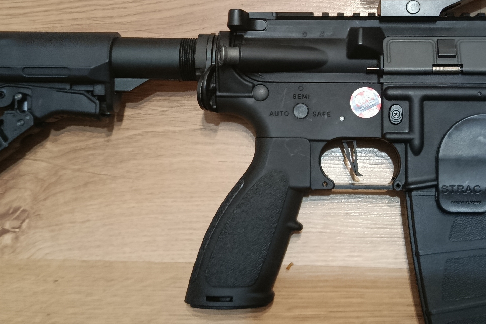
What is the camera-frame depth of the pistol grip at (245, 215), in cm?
45.3
